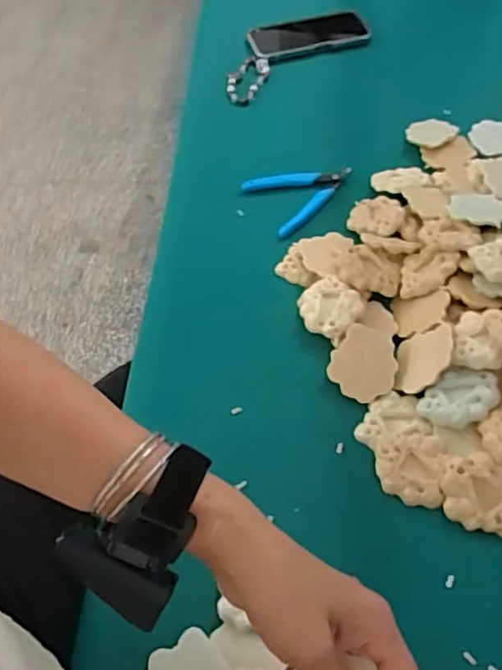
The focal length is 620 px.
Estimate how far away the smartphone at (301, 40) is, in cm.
90.7
